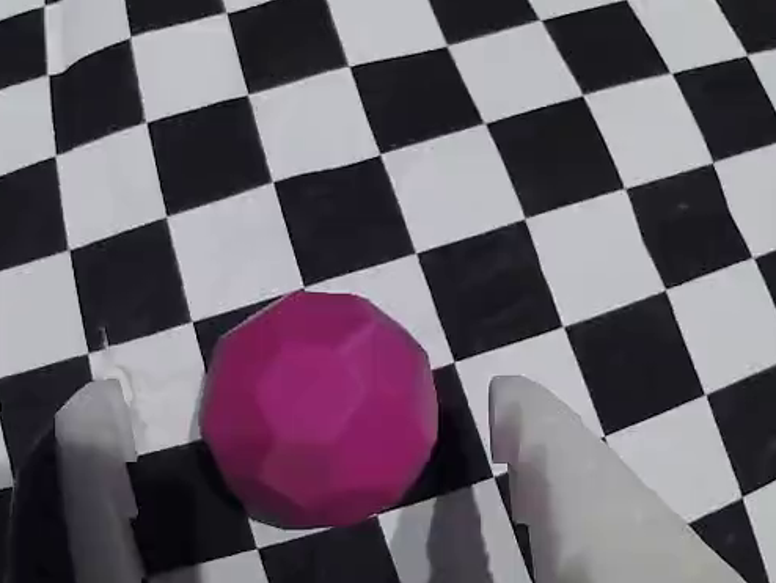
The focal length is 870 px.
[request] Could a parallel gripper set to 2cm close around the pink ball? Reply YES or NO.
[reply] NO.
